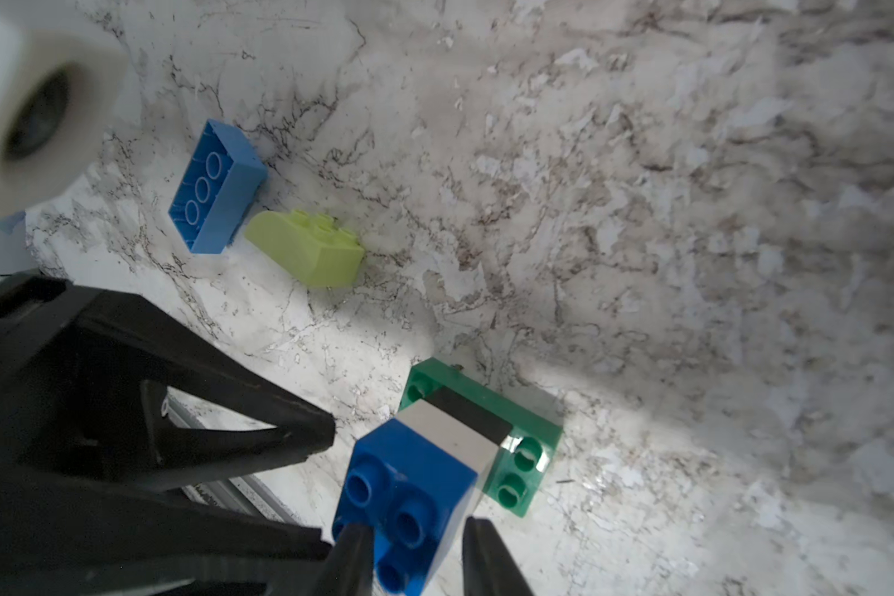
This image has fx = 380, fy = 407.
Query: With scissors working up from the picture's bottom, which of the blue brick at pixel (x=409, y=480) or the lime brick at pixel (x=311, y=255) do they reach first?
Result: the blue brick
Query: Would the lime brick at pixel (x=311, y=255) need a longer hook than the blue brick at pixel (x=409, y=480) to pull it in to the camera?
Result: yes
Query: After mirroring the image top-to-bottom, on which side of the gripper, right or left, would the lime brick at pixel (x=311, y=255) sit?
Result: left
